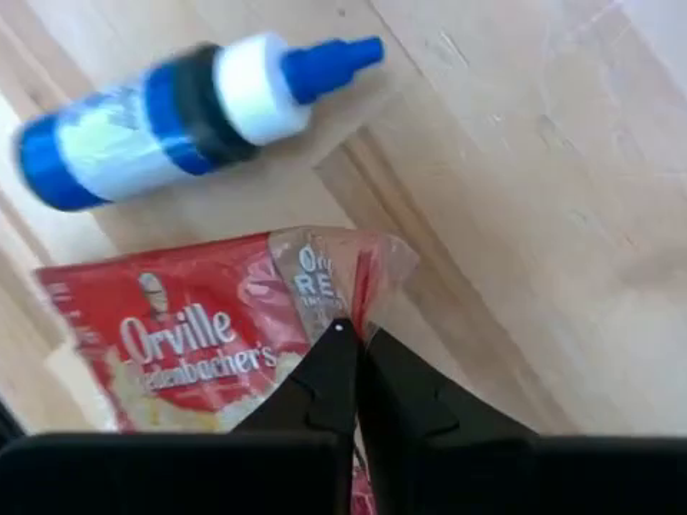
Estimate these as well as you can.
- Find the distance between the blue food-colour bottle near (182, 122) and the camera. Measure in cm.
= 12.5
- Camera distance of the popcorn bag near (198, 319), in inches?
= 5.7
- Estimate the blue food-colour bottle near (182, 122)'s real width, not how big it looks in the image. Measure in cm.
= 3.1
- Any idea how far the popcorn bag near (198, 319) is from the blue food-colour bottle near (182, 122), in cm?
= 6.0
